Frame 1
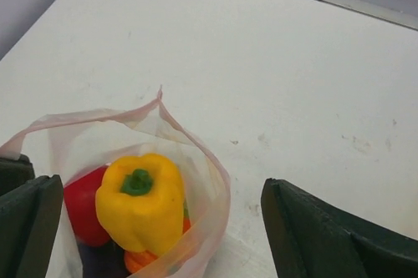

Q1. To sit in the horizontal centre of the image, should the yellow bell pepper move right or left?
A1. right

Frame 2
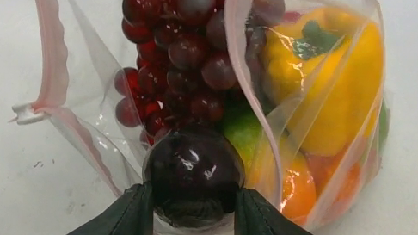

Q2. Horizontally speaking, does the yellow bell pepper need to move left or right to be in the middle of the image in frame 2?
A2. left

